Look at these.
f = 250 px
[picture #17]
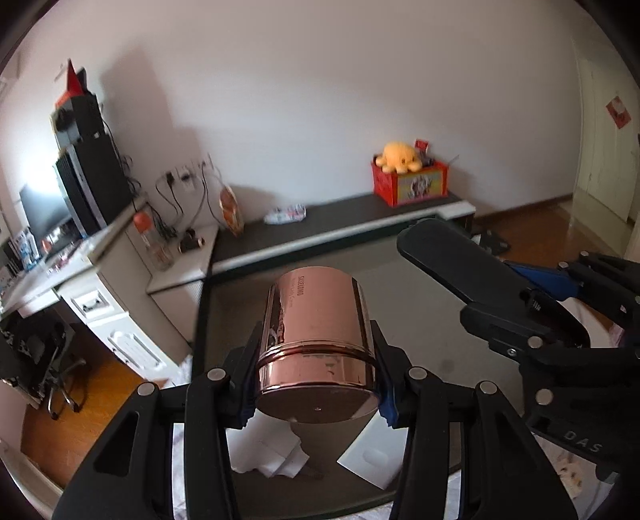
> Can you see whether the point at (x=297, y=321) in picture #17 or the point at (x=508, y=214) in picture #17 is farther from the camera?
The point at (x=508, y=214) in picture #17.
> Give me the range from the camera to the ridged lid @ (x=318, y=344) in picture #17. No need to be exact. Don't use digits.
Seven centimetres.
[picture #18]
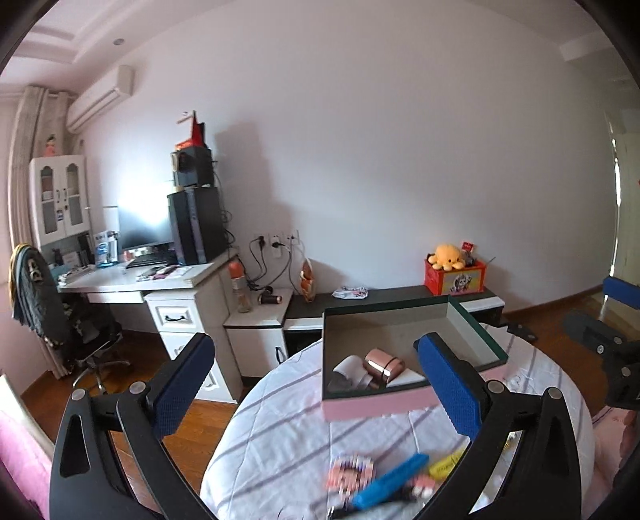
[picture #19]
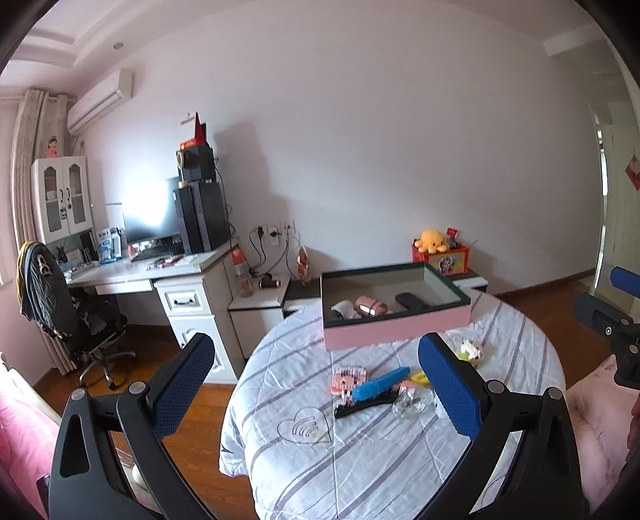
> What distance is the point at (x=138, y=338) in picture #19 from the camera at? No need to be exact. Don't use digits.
One hundred sixty-eight centimetres.
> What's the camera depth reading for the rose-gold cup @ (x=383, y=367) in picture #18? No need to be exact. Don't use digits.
Thirty-two centimetres.
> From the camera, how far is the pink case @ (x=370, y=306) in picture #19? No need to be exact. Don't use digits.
Forty-five centimetres.
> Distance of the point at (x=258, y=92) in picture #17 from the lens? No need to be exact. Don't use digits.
Eighty-two centimetres.
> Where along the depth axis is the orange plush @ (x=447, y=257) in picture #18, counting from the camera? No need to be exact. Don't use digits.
One hundred fourteen centimetres.
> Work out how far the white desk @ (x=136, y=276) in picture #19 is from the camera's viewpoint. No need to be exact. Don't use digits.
One hundred two centimetres.
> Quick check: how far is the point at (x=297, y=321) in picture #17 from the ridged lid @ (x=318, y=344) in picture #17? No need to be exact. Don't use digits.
One centimetre.
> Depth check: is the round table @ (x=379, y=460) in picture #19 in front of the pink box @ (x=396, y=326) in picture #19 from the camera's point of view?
Yep.
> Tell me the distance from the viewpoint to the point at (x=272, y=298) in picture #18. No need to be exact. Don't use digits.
One hundred twenty-six centimetres.
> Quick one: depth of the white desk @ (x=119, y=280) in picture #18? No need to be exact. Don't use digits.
One hundred two centimetres.
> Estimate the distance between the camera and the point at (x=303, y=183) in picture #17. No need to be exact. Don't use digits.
One hundred ten centimetres.
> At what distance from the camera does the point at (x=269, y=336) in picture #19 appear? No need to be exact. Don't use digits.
Forty-seven centimetres.
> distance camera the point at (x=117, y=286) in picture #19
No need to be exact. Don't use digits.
One hundred four centimetres.
